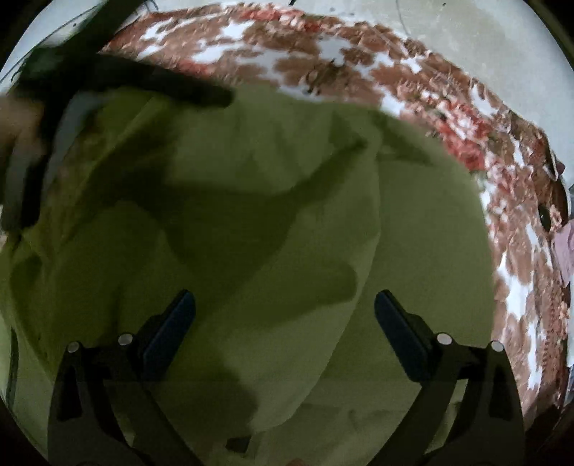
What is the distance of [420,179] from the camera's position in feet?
0.713

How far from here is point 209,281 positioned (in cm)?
14.5

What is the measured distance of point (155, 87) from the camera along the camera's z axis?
3.20 inches

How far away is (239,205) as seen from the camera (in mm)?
174

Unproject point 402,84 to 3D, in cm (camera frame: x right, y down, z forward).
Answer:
(24.6, -31.6, 34.5)

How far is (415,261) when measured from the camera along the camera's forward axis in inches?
6.96

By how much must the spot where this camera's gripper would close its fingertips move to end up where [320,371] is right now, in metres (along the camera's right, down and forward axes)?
(0.022, 0.059, 0.002)

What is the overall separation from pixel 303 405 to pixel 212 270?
0.119 meters

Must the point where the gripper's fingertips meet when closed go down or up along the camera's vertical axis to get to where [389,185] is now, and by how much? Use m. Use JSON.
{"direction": "up", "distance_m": 0.085}

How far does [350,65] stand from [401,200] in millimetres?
367

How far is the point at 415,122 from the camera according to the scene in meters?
0.300

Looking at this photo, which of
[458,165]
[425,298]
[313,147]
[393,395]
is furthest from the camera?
[458,165]

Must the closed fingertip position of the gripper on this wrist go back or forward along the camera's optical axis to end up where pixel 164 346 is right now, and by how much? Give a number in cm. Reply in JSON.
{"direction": "back", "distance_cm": 5.7}

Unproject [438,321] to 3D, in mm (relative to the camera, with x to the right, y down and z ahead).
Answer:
(139, 80, 158)

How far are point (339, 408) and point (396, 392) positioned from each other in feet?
0.168

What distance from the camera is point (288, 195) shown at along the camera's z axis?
0.183m

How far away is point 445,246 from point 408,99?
1.054 feet

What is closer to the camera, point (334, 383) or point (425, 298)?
point (334, 383)

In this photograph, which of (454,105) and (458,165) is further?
(454,105)

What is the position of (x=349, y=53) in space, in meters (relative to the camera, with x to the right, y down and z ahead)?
(0.147, -0.421, 0.375)

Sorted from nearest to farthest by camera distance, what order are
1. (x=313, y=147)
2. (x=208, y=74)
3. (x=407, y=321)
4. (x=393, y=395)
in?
(x=407, y=321)
(x=393, y=395)
(x=313, y=147)
(x=208, y=74)

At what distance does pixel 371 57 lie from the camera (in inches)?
14.57

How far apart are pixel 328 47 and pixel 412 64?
218 millimetres

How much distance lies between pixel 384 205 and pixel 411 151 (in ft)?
0.308

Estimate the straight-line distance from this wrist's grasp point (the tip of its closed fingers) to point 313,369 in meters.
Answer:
0.058

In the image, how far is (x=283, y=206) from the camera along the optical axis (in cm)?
17.7

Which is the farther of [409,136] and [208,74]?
[208,74]
